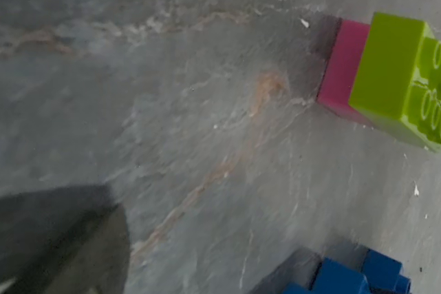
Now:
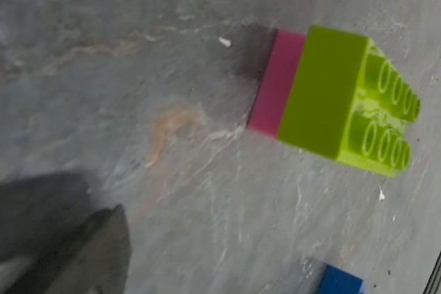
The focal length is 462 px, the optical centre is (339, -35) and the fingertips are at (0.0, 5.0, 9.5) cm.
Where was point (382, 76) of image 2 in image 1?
[435, 55]
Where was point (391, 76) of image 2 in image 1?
out of view
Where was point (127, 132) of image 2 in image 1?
[240, 85]
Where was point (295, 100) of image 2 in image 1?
[362, 73]
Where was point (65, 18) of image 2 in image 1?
out of view
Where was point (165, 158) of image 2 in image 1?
[262, 112]
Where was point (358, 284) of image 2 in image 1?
[398, 266]
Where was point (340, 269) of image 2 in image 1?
[379, 252]
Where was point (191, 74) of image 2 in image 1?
[282, 46]
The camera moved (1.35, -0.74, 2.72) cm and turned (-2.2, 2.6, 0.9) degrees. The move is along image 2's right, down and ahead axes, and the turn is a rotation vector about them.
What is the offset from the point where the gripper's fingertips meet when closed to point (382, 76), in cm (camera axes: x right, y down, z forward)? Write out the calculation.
Match in image 1: (435, 55)
Lens distortion: small
Corrected for the turn = (435, 55) rotated by (2.2, -2.6, -0.9) degrees = (414, 35)
Parallax in y = 35 - 76 = -41 px
Pixels from centre = 35 - (-35) = 70 px
Depth = (focal length · move down - pixels from centre · move ahead) / parallax = (462 · (-0.74) - 70 · 2.72) / (-41) = (-341.88 - 190.4) / (-41) = -532.28 / (-41) = 13.0 cm
Right of the camera ≈ 1.2 cm
Down from the camera ≈ 2.9 cm
From the fingertips = (right, down, depth) - fingertips = (1.2, 2.9, 13.0) - (0.0, 5.0, 9.5) = (1.2, -2.1, 3.5) cm
Between the fingers? no
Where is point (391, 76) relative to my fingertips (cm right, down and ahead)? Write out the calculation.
Match in image 1: out of view, so can't triangulate
Depth ≈ 14.2 cm
Right of the camera ≈ 1.6 cm
Down from the camera ≈ 3.2 cm
From the fingertips = (right, down, depth) - fingertips = (1.6, 3.2, 14.2) - (0.0, 5.0, 9.5) = (1.6, -1.8, 4.7) cm
Between the fingers? no
